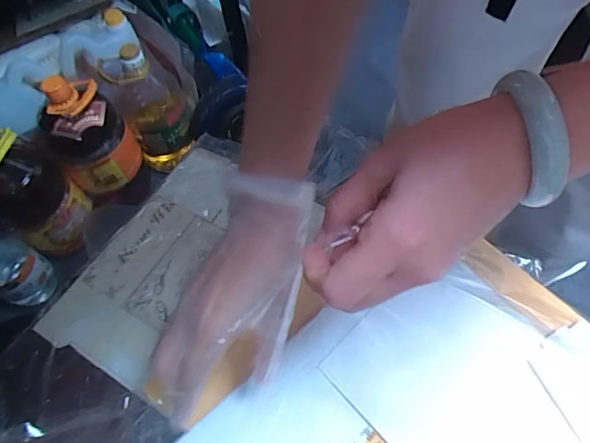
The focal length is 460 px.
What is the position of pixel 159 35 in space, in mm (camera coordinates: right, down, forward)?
(-343, -469, 1155)

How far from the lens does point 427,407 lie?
15.14 inches

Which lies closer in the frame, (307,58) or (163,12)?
(307,58)

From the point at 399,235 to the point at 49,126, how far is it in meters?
1.073

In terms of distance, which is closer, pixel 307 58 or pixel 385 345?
pixel 307 58

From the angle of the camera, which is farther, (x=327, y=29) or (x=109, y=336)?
(x=109, y=336)

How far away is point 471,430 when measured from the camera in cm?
38.6

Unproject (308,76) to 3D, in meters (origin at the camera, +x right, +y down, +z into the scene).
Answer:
(0.009, -0.101, 0.319)

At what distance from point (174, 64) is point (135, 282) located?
0.809m

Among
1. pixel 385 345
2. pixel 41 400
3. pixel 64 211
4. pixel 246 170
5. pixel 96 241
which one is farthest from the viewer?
pixel 64 211

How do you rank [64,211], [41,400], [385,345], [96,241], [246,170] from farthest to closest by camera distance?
[64,211]
[96,241]
[41,400]
[385,345]
[246,170]

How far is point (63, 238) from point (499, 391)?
1080 mm

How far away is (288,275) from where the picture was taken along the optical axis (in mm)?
294

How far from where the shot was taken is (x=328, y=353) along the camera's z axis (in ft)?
1.249

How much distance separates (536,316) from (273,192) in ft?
0.932

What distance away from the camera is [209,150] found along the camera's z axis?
572mm

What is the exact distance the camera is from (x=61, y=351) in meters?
0.460

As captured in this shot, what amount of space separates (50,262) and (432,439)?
1075 mm

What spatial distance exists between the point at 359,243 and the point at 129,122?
3.490ft

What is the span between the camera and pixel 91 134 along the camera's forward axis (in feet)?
3.301

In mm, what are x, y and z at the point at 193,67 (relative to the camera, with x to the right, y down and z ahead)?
(-242, -367, 1093)

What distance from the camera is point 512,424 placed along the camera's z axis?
393 mm

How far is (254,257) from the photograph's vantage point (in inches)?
11.26
